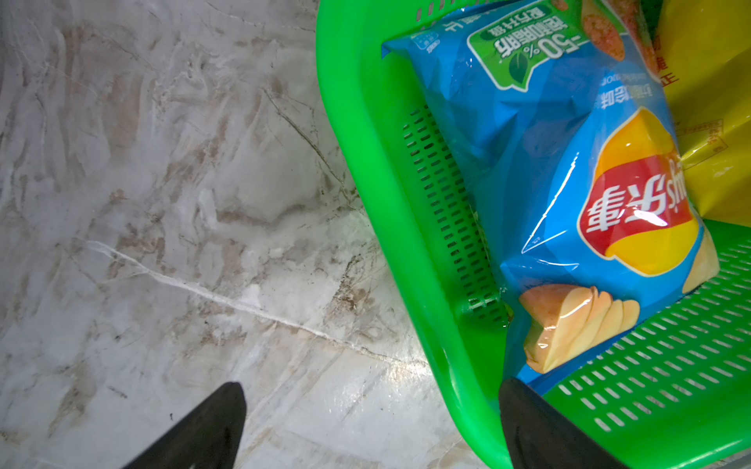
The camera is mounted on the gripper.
Should someone behind the camera, looking the same way, grab the blue chip bag at (x=538, y=79) with their left or right hand if they want to reach across their body? Return JSON.
=> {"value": "left"}
Measured horizontally, which side edge of the photo is a shorter distance from the green basket at (x=658, y=399): left or right? Return JSON.
=> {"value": "right"}
